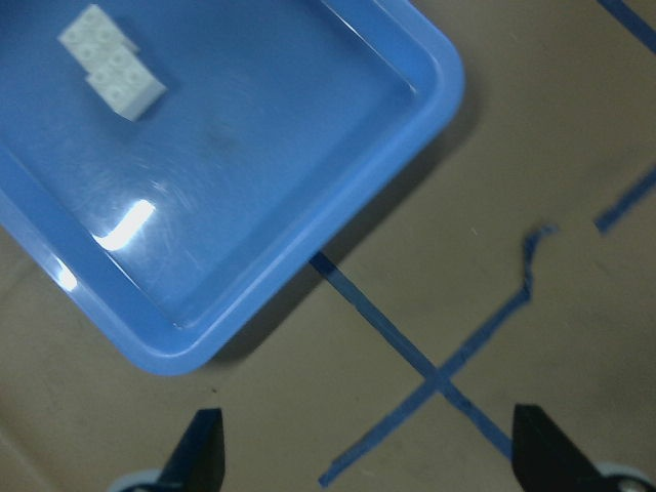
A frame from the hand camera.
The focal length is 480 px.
From the viewpoint of this photo, point (439, 395) is twelve inches away.
From the viewpoint of this photo, point (381, 439) is twelve inches away.
From the viewpoint of this photo, point (345, 278) is twelve inches away.
From the viewpoint of this photo, point (205, 466) is five inches away.
From the viewpoint of this photo, point (214, 374) is twelve inches away.
From the viewpoint of this photo, point (166, 376) is twelve inches away.
From the viewpoint of this photo, point (174, 438) is twelve inches away.
